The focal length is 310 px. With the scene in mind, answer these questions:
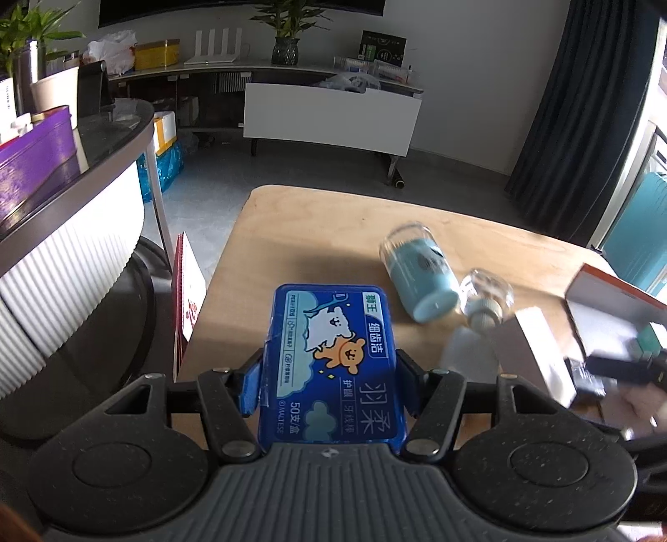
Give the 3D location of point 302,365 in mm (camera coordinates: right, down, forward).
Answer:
(-12, 32, 124)

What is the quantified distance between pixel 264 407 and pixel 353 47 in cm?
146.2

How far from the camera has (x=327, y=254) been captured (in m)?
0.271

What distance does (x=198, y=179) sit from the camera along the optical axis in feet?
3.533

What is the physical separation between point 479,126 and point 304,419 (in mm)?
1663

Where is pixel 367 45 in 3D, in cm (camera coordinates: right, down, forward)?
(15.0, -103.6, 103.1)

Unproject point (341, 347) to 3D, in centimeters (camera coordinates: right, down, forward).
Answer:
(0.4, 2.6, 13.1)

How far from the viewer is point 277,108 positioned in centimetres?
90.4

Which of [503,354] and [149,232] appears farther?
[149,232]

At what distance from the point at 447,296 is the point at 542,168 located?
1399 millimetres

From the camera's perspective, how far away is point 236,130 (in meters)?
1.053

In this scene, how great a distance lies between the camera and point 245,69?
2.952 feet

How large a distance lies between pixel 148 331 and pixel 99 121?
433 millimetres

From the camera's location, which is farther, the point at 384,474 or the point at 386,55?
the point at 386,55

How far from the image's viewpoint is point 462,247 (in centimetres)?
31.5

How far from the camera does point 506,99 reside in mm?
1162

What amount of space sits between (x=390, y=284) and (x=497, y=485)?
0.214 m

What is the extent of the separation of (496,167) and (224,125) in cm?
140.4

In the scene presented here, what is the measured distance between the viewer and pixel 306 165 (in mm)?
1253

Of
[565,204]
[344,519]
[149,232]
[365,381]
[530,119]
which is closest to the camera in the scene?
[344,519]

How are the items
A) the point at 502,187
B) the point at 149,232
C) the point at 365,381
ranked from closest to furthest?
the point at 365,381, the point at 149,232, the point at 502,187

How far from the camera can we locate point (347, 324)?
14.0cm

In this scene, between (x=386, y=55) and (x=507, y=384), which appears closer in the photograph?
(x=507, y=384)
